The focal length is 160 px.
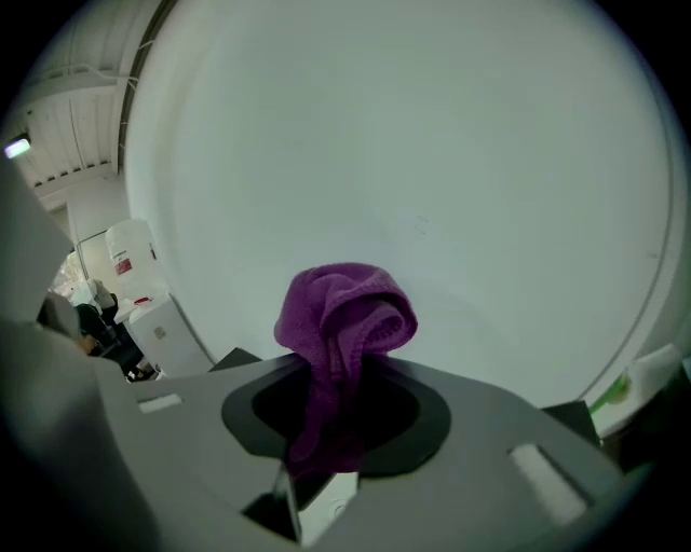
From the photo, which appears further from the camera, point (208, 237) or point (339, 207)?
point (208, 237)

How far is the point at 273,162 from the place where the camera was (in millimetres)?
147

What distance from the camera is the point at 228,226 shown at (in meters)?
0.208

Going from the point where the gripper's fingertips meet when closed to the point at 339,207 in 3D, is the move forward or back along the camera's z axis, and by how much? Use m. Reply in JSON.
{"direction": "forward", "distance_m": 0.036}

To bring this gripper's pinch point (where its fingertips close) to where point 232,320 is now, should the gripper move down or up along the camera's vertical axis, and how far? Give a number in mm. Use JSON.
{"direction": "down", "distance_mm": 55}

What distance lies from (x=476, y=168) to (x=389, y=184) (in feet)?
0.223

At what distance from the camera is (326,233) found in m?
0.159

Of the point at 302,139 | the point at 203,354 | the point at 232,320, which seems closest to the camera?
the point at 302,139

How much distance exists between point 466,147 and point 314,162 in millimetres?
126

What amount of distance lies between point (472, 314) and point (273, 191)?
0.799ft

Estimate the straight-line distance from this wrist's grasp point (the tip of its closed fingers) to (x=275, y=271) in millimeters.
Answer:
144

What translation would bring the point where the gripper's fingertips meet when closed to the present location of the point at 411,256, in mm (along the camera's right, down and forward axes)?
(64, -68, 30)

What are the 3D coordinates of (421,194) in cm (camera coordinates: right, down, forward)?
(5.8, -6.1, 11.2)

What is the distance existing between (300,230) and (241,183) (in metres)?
0.111

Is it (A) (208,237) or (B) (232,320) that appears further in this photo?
(B) (232,320)

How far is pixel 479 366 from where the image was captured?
15.0cm

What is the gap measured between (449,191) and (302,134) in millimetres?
138

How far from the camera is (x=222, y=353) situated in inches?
17.62

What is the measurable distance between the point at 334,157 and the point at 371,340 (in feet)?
0.485

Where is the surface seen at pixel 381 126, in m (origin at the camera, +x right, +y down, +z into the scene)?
(0.027, -0.114, 0.099)

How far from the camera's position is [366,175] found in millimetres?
121

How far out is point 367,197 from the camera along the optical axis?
13.0 centimetres

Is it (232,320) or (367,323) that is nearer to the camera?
(367,323)

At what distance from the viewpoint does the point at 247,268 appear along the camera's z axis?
22.7cm

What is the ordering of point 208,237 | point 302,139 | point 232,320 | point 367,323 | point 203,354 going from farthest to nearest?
1. point 203,354
2. point 232,320
3. point 208,237
4. point 302,139
5. point 367,323

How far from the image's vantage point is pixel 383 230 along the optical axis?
5.37 inches

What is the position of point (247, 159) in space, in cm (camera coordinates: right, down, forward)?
(-12.0, -14.0, 15.6)
